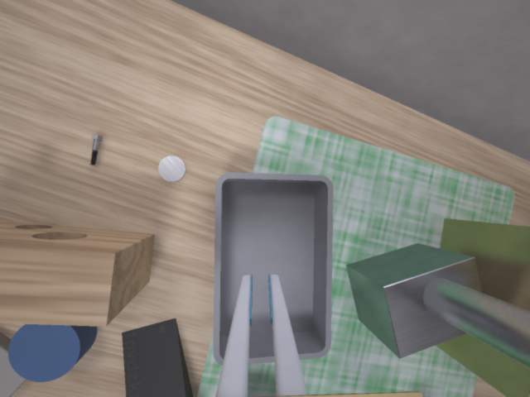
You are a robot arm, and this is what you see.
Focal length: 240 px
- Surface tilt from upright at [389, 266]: 0°
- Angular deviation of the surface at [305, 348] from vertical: 0°
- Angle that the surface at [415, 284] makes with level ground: 0°
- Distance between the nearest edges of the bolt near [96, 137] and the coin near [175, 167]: 4.2 cm
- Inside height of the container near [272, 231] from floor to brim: 2.7 cm
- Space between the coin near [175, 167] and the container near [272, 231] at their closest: 2.7 cm
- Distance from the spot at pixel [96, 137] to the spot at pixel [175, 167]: 5.8 cm
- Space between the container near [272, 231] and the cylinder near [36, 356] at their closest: 8.8 cm
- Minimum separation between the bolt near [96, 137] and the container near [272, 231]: 9.0 cm
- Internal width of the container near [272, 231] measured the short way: 7.6 cm
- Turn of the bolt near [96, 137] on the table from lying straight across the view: 81°
